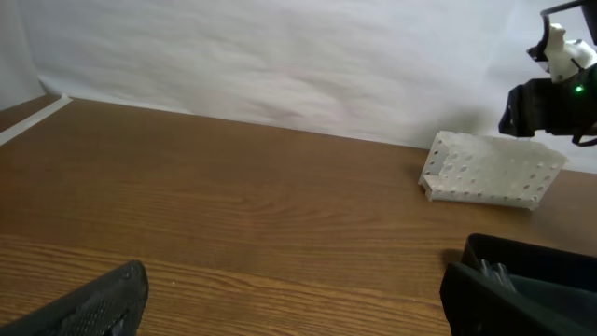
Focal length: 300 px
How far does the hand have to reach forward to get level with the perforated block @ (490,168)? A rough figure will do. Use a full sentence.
The remaining forward travel before the fingers are even with the perforated block @ (490,168) is 0.33 metres.
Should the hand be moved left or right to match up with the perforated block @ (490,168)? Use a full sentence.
The perforated block @ (490,168) lies to the gripper's right.
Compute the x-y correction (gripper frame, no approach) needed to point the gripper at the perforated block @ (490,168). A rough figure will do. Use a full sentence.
To line the gripper up with the perforated block @ (490,168) in its own frame, it should move 0.28 metres to the right and 0.12 metres down.
